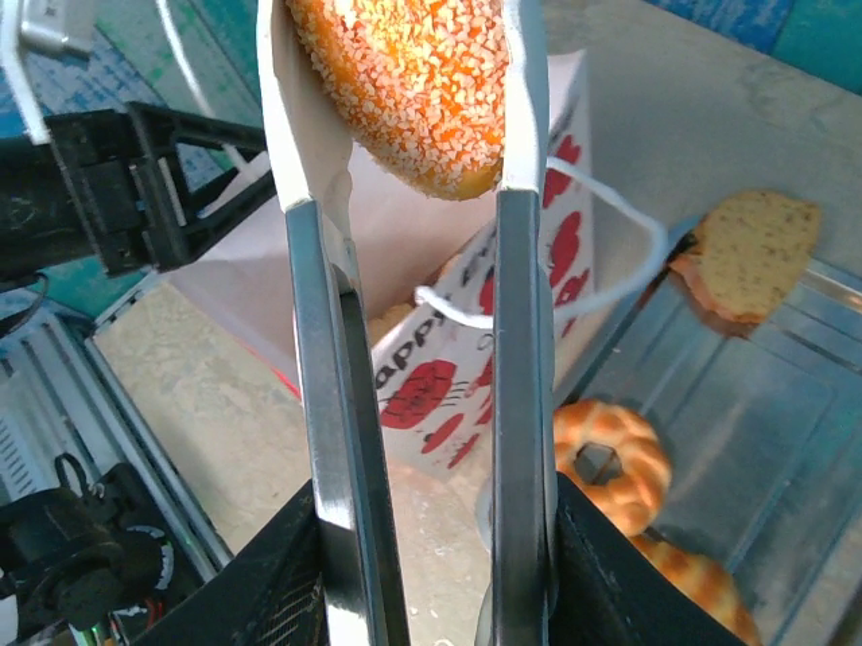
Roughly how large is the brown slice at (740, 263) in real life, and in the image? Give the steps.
Actual size: about 11.3 cm
Edges: (707, 310), (788, 198)
Size in the image = sqrt((788 - 707)^2 + (310 - 198)^2) = 138 px
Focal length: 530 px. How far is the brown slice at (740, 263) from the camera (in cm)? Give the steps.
Distance = focal length * actual size / size in the image = 530 * 11.3 / 138 = 43.4 cm
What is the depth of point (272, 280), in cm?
31.5
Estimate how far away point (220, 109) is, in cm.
57.9
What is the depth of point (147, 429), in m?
0.526
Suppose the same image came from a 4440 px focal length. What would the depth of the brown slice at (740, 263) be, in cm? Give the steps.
Distance = focal length * actual size / size in the image = 4440 * 11.3 / 138 = 363.6 cm
